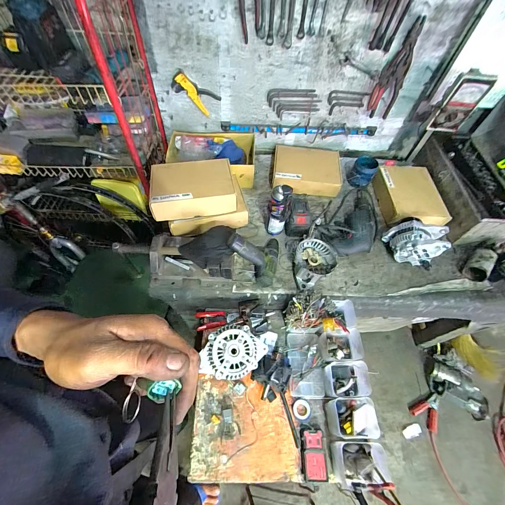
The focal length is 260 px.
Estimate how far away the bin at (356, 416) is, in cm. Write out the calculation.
Opposite edges: (326, 419), (377, 419)
True size ≈ 13.5 cm
Size in the image = 377 - 326 = 51 px
Distance = focal length × true size / size in the image = 260 × 13.5 / 51 = 68.8 cm
